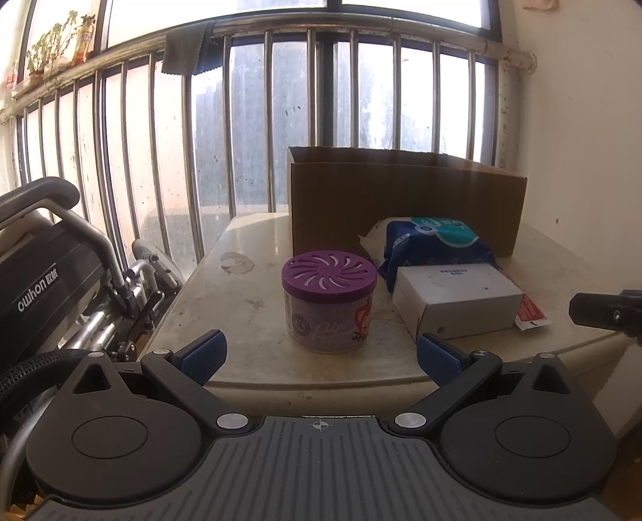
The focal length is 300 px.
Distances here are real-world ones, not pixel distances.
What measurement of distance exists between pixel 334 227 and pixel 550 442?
0.269 meters

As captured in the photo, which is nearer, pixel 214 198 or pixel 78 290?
pixel 78 290

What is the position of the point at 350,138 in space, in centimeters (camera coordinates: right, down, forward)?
(7.0, -34.3, 76.7)

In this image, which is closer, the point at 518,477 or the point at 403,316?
the point at 518,477

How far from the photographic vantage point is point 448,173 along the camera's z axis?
11.33 inches

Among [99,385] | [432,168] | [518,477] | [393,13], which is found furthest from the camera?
[393,13]

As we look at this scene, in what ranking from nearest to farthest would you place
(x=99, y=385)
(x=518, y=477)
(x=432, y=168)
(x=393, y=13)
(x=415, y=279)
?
1. (x=518, y=477)
2. (x=99, y=385)
3. (x=415, y=279)
4. (x=432, y=168)
5. (x=393, y=13)

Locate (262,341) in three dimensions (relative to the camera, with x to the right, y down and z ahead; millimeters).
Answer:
(-45, 55, 212)

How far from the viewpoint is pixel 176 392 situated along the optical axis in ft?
0.225

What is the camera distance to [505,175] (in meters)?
0.300

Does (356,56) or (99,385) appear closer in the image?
(99,385)

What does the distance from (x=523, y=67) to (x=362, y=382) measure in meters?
1.009

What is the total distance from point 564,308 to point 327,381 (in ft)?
0.836

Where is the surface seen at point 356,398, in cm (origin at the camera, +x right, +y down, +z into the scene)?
(1.9, 7.9, 16.9)

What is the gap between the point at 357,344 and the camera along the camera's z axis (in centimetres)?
20.6

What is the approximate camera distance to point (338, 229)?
0.300 m

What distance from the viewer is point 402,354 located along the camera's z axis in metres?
0.200

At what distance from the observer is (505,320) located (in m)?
0.212

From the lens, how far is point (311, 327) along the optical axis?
0.196 metres

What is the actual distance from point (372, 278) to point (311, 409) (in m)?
0.091

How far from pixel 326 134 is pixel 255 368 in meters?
0.763

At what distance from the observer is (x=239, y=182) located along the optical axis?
0.835 meters

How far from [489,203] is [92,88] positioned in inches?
44.12
